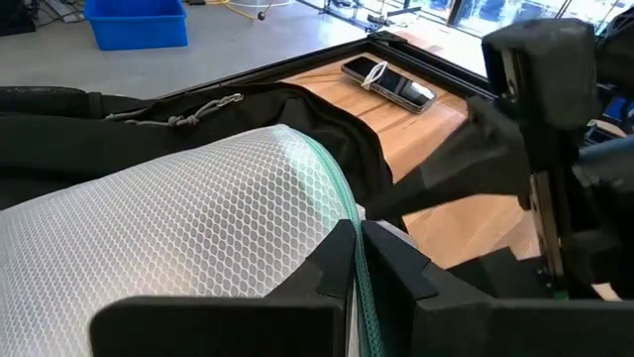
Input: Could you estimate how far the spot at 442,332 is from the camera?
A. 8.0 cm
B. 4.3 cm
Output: B
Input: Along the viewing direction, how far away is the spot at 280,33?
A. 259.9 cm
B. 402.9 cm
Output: A
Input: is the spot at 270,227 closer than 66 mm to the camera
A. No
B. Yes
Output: A
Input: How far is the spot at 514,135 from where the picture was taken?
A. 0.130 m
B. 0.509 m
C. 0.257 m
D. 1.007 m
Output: A
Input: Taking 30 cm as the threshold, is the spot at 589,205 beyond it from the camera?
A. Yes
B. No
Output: B
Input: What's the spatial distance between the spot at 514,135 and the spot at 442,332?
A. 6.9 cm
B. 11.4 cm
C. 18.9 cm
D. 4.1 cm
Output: B
